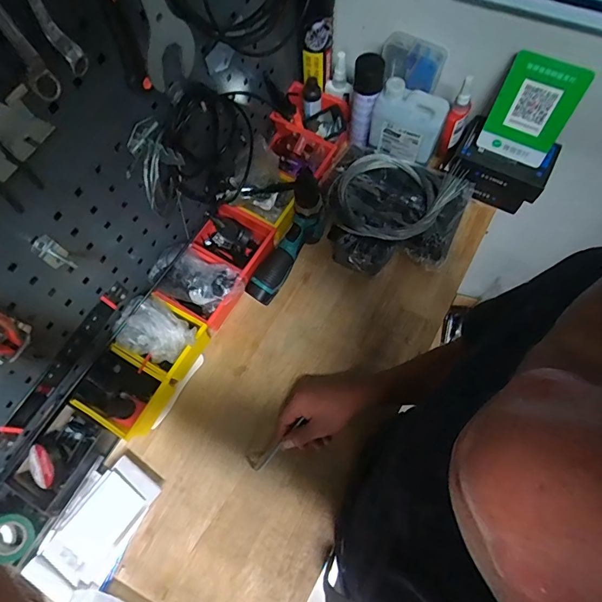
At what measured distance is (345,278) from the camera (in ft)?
2.527

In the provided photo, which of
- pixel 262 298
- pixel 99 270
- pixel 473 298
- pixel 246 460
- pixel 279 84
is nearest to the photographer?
pixel 99 270

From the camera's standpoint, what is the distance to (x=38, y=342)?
1.826 feet

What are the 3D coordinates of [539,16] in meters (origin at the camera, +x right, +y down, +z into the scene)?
(0.321, -0.383, 0.574)

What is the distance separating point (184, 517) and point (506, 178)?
74.9 centimetres

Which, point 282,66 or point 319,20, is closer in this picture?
point 319,20

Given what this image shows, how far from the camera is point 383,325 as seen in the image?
74.1cm

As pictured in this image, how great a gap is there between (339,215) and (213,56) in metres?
0.312

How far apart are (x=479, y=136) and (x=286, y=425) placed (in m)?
0.567

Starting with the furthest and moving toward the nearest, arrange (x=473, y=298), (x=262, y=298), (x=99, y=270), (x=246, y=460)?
1. (x=473, y=298)
2. (x=262, y=298)
3. (x=246, y=460)
4. (x=99, y=270)

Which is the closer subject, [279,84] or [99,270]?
[99,270]

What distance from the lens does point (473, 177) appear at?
0.746 meters

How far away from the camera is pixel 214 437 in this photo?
68.6 centimetres

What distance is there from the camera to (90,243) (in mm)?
574

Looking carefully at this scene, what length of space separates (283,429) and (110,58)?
1.732 ft

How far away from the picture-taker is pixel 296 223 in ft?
2.332

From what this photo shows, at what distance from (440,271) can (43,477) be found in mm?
711

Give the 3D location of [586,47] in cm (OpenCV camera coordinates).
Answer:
(37.4, -33.2, 56.0)

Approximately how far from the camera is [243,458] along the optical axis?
675 millimetres

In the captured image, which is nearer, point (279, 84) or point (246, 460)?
point (246, 460)

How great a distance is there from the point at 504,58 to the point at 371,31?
23.4 centimetres

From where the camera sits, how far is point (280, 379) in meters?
0.720

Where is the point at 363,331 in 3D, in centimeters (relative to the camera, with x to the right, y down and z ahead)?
(10.9, 5.3, 74.1)
